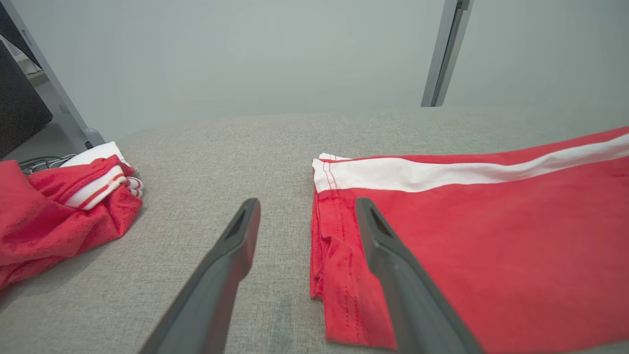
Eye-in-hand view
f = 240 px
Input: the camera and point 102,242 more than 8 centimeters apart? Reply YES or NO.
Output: YES
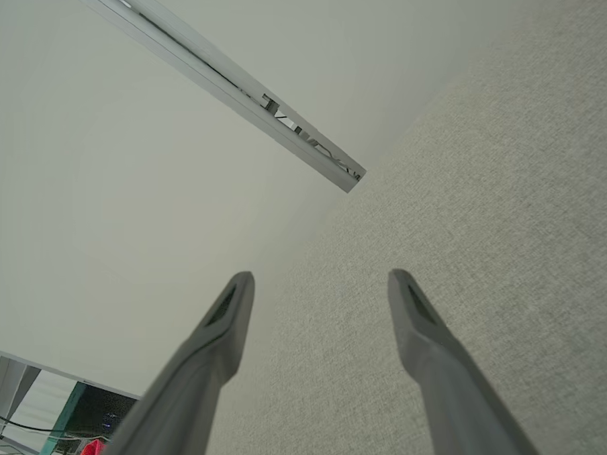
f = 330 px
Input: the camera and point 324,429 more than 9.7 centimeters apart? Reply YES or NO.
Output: YES
